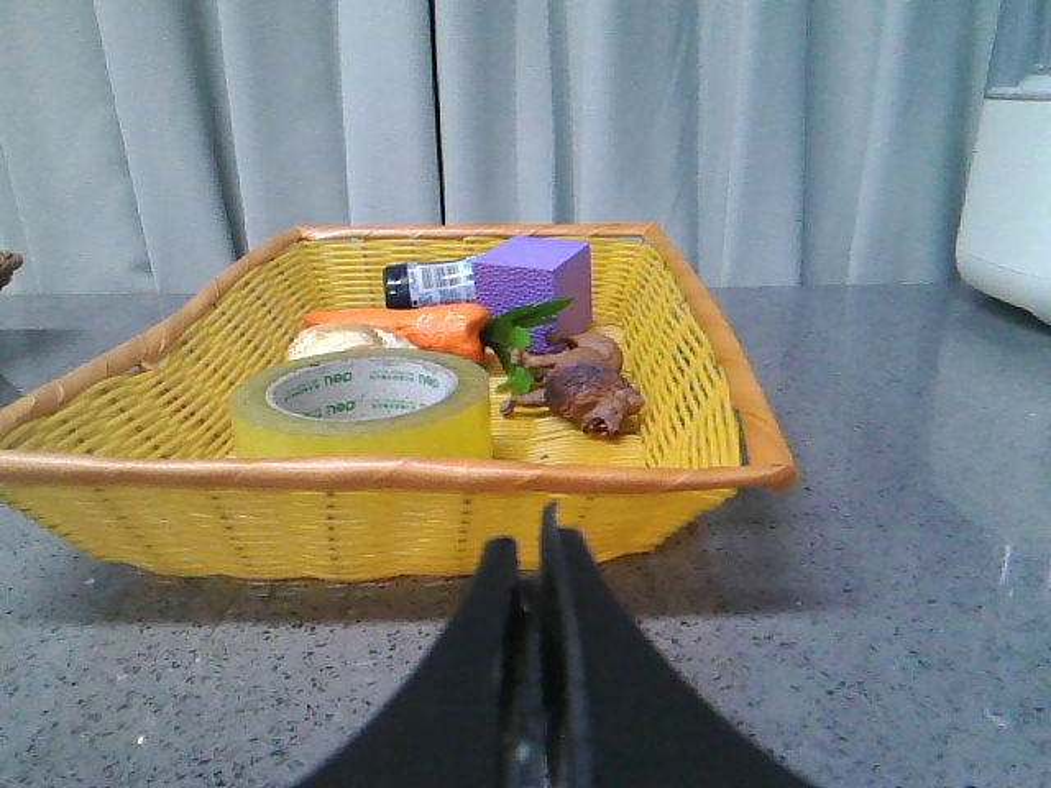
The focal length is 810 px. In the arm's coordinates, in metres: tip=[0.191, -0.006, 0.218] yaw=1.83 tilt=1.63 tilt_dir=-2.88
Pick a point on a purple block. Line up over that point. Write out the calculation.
Purple block: at (534, 284)
Spot straight below the gripper: below the image
Offset right in the image: about 0.000 m
Offset up in the image: about 0.413 m
Image right, in the arm's axes = (cos(yaw), sin(yaw)) = (cos(1.83), sin(1.83)) = (-0.256, 0.967)
Image up, in the arm's axes = (-sin(yaw), cos(yaw)) = (-0.967, -0.256)
Move = offset right * image right + offset up * image up = 0.000 * (-0.256, 0.967) + 0.413 * (-0.967, -0.256) = (-0.399, -0.106) m
New position = tip + move = (0.191, -0.006) + (-0.399, -0.106) = (-0.208, -0.112) m
Length of the move = sqrt((-0.399)^2 + (-0.106)^2) = 0.413 m
Lined up before the move (within 0.02 m)? 0.413 >= 0.02, so no
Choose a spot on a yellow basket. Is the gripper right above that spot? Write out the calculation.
Yellow basket: at (396, 517)
Spot straight below the gripper: below the image
Offset right in the image: about -0.051 m
Offset up in the image: about 0.151 m
Image right, in the arm's axes = (cos(yaw), sin(yaw)) = (cos(1.83), sin(1.83)) = (-0.256, 0.967)
Image up, in the arm's axes = (-sin(yaw), cos(yaw)) = (-0.967, -0.256)
Move = offset right * image right + offset up * image up = -0.051 * (-0.256, 0.967) + 0.151 * (-0.967, -0.256) = (-0.133, -0.088) m
New position = tip + move = (0.191, -0.006) + (-0.133, -0.088) = (0.058, -0.094) m
Length of the move = sqrt((-0.133)^2 + (-0.088)^2) = 0.159 m
Lined up (within 0.02 m)? 0.159 >= 0.02, so no
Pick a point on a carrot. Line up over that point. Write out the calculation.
Carrot: at (398, 325)
Spot straight below the gripper: below the image
Offset right in the image: about -0.090 m
Offset up in the image: about 0.403 m
Image right, in the arm's axes = (cos(yaw), sin(yaw)) = (cos(1.83), sin(1.83)) = (-0.256, 0.967)
Image up, in the arm's axes = (-sin(yaw), cos(yaw)) = (-0.967, -0.256)
Move = offset right * image right + offset up * image up = -0.090 * (-0.256, 0.967) + 0.403 * (-0.967, -0.256) = (-0.367, -0.190) m
New position = tip + move = (0.191, -0.006) + (-0.367, -0.190) = (-0.176, -0.196) m
Length of the move = sqrt((-0.367)^2 + (-0.190)^2) = 0.413 m
Lined up before the move (within 0.02 m)? 0.413 >= 0.02, so no
